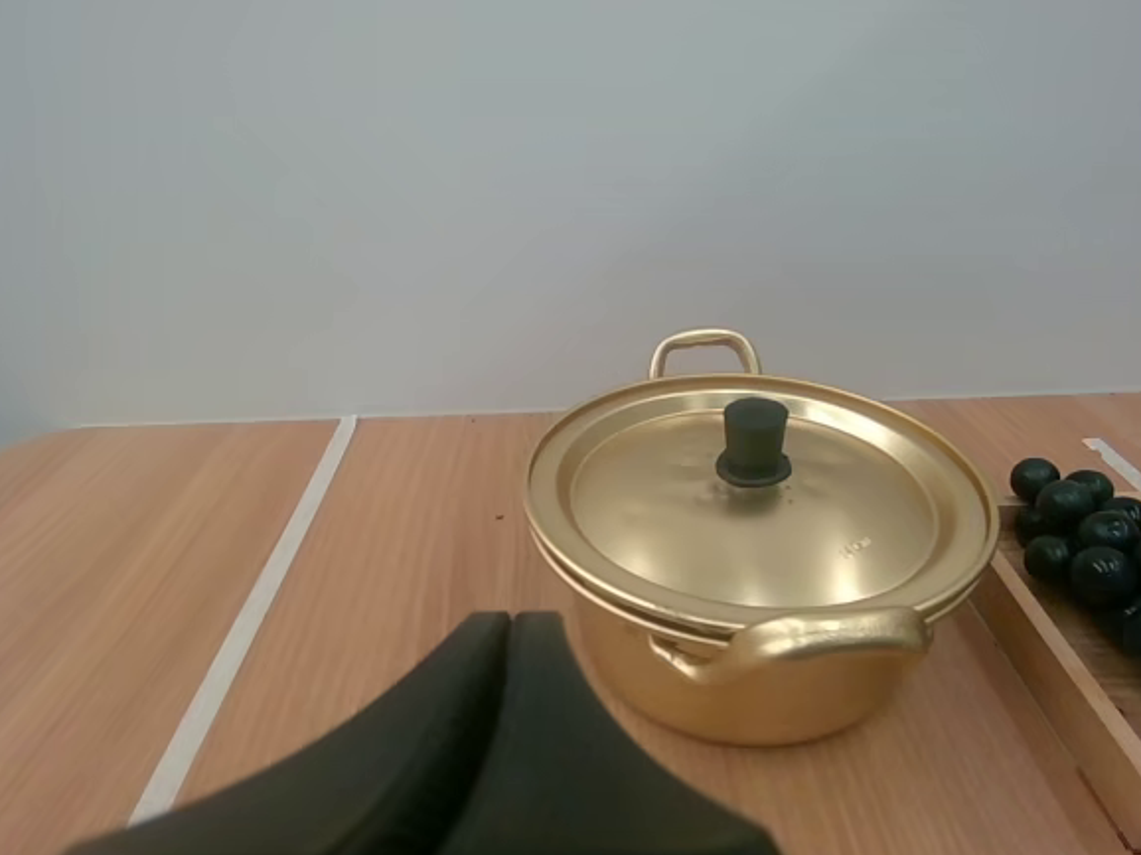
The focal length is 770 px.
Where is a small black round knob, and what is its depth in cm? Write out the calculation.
Location: (755, 463)
Opposite edges: (754, 397), (754, 486)
Size in pixels = 486 - 397 = 89 px
Real size ≈ 3.2 cm
Depth = focal length * real size / size in pixels = 770 * 3.2 / 89 = 27.7 cm
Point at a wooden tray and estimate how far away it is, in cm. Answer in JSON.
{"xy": [1110, 705], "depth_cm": 25.3}
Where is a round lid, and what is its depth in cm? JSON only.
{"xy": [715, 502], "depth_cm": 27.0}
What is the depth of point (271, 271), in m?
0.449
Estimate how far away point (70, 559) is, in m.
0.375
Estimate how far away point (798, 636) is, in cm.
19.8
